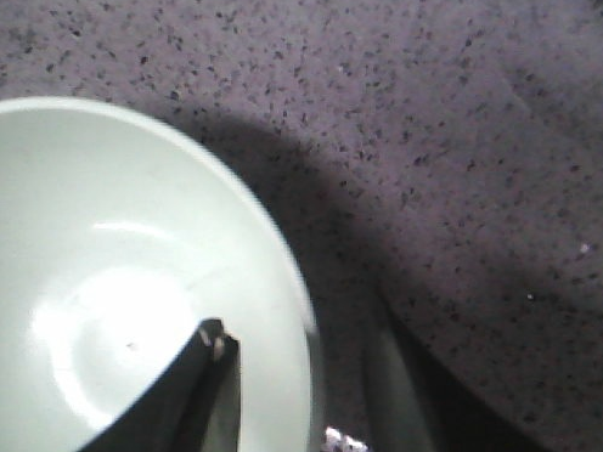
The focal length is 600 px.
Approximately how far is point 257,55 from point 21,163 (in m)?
0.08

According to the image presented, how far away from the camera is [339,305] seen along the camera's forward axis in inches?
7.24

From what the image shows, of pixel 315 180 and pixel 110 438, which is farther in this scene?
pixel 315 180

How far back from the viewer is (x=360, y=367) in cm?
18.2

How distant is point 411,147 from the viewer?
0.18m

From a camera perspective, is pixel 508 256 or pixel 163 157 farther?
pixel 508 256

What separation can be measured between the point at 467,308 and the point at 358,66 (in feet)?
0.27

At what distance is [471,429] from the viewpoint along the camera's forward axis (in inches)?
3.00

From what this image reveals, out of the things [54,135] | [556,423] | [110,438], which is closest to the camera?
[110,438]

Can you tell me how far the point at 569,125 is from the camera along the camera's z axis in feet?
0.58

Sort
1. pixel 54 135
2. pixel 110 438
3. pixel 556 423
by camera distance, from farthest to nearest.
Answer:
pixel 556 423 > pixel 54 135 > pixel 110 438

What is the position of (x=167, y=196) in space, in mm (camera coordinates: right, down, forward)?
(-38, -8, 167)

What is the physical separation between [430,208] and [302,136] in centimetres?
4.6

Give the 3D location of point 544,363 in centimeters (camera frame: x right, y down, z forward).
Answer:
(6.9, 3.9, 17.5)

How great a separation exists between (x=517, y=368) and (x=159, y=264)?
111 mm

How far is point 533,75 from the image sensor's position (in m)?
0.18

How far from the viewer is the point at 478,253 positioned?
0.18 metres

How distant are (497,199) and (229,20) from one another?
0.10 meters

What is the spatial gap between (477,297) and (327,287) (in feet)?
0.14

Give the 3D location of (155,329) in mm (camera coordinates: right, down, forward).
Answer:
(-46, 33, 189)

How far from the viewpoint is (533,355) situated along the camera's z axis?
176 mm

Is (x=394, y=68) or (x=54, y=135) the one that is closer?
(x=54, y=135)

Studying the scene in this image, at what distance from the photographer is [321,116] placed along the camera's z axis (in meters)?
0.19
